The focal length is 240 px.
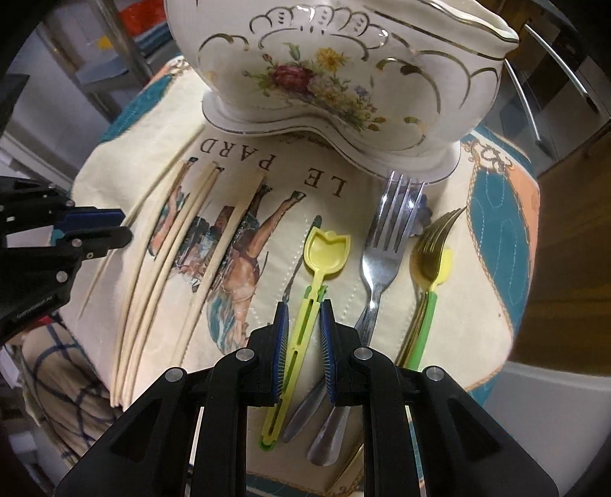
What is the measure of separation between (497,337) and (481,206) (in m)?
0.097

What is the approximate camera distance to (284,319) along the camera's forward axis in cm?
10.5

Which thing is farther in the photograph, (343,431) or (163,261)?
(163,261)

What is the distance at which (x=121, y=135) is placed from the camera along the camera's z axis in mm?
157

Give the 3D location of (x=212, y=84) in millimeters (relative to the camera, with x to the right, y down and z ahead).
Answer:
(-51, -91, 96)

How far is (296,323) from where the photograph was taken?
0.410 ft

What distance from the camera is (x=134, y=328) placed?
123 mm

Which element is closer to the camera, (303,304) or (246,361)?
(246,361)

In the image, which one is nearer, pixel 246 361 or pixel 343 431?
pixel 246 361

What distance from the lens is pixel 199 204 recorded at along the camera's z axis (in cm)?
13.8

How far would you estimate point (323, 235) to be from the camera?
13.4 centimetres

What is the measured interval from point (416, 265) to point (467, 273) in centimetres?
4.0

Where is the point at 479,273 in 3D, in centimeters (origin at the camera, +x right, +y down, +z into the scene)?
(11.6, 1.4, 12.7)

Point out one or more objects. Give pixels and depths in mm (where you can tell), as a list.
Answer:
- yellow tulip spoon (328,249): 133 mm
- white flowered ceramic holder (343,77): 74 mm
- silver fork (386,244): 130 mm
- gold fork (431,244): 126 mm
- checked cloth (64,375)
- green-handled spoon (427,317): 121 mm

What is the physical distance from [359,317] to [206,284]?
0.090 metres

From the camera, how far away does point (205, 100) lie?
13.5cm

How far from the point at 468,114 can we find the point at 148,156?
214mm

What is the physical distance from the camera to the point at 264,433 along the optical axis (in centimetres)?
10.8
